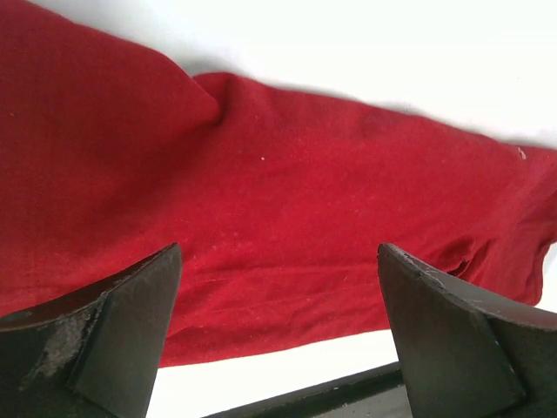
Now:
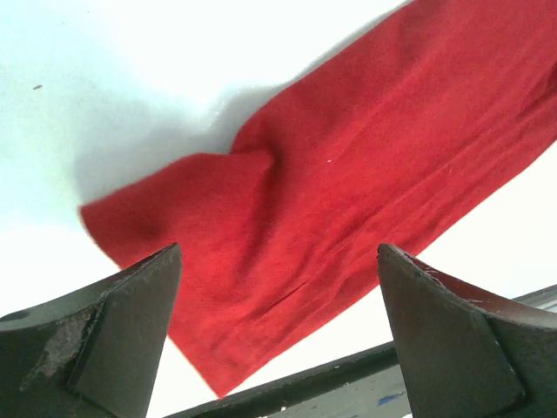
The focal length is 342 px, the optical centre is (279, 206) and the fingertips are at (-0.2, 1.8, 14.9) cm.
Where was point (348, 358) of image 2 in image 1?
[346, 379]
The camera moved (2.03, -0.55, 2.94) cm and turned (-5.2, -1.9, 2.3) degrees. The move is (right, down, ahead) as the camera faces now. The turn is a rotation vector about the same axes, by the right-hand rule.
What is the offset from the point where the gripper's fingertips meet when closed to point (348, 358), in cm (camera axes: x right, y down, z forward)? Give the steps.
In image 1: (346, 379)
Lens distortion: small
Without the rotation = (346, 379) rotated by (5.2, 1.9, -2.3) degrees = (361, 340)
Disparity in y = 340 - 358 = -18 px
Pixels from centre = 340 - 206 = 134 px
Depth = (focal length * move down - pixels from centre * move ahead) / disparity = (342 * (-0.55) - 134 * 2.94) / (-18) = (-188.1 - 393.96) / (-18) = -582.06 / (-18) = 32.3 cm
Right of the camera ~ 6.7 cm
Down from the camera ~ 14.6 cm
From the fingertips = (right, down, depth) - fingertips = (6.7, 14.6, 32.3) - (-0.2, 1.8, 14.9) = (6.9, 12.8, 17.4) cm
Is that point where the fingertips would close? no
